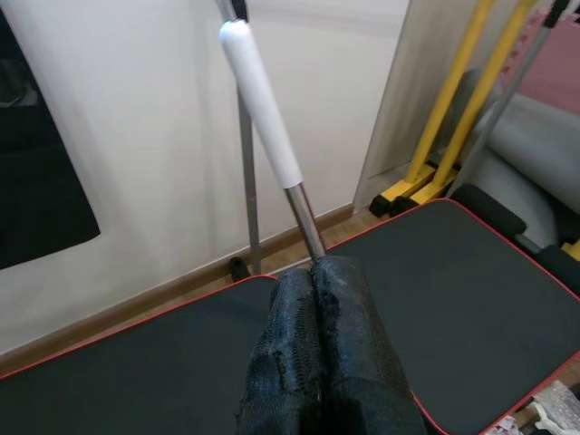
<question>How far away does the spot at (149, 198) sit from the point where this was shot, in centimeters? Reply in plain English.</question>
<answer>The distance between the lens and the spot at (149, 198) is 71 cm.</answer>
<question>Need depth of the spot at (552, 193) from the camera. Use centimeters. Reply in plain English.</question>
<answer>In camera coordinates, the spot at (552, 193) has a depth of 102 cm.</answer>
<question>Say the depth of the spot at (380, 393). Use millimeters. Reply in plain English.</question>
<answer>In camera coordinates, the spot at (380, 393) has a depth of 61 mm.</answer>
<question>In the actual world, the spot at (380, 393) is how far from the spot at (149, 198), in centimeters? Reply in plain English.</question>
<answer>The actual distance between the spot at (380, 393) and the spot at (149, 198) is close to 71 cm.</answer>
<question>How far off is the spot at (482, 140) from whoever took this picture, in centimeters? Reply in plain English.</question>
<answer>The z-distance from the camera to the spot at (482, 140) is 92 cm.</answer>
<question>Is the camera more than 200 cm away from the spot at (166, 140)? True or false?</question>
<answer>False.</answer>
